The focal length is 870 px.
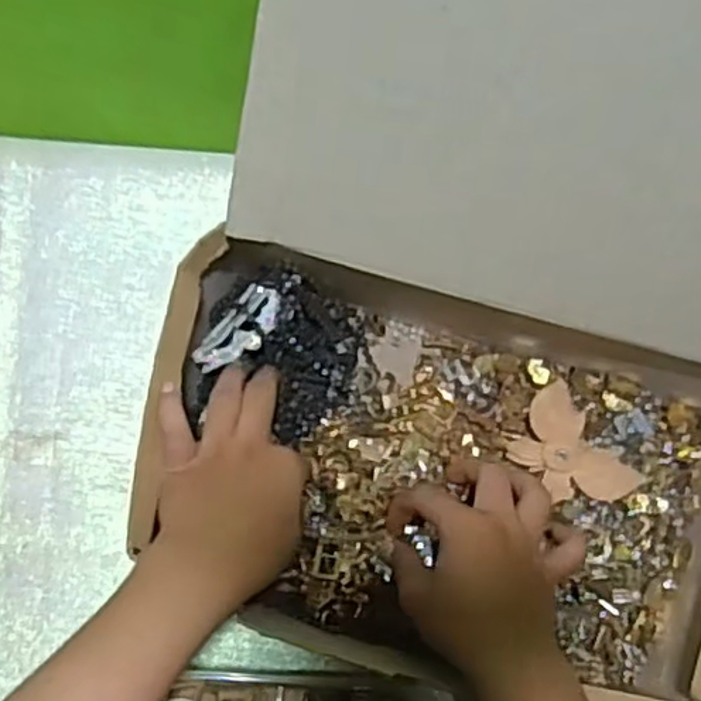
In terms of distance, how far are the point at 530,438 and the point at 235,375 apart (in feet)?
0.61

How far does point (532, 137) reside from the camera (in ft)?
1.46

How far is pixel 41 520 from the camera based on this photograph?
0.53 m

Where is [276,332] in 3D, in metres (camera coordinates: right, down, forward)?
(-0.042, -0.008, 0.502)

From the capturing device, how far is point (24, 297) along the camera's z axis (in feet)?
1.89

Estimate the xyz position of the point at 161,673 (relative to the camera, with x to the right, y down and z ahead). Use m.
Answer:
(-0.084, 0.143, 0.367)

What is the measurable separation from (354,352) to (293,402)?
0.196ft

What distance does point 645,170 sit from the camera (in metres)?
0.45

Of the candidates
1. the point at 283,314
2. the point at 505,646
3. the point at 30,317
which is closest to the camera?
the point at 505,646

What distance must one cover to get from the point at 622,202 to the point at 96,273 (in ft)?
1.07

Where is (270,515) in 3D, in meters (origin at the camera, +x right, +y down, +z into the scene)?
(-0.040, 0.082, 0.423)

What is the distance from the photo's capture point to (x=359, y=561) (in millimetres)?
513

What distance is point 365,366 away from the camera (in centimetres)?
56.2

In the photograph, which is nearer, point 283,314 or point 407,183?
point 407,183

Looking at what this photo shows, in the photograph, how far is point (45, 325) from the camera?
1.873 feet

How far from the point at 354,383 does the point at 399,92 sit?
0.614ft

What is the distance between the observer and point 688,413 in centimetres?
56.3

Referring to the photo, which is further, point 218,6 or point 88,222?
point 88,222

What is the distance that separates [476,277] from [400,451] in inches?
5.15

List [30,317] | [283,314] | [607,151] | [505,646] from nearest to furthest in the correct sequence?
[505,646]
[607,151]
[283,314]
[30,317]

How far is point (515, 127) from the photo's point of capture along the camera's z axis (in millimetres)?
443

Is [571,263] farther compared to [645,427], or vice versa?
[645,427]

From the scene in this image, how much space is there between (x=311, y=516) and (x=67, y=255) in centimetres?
23.8
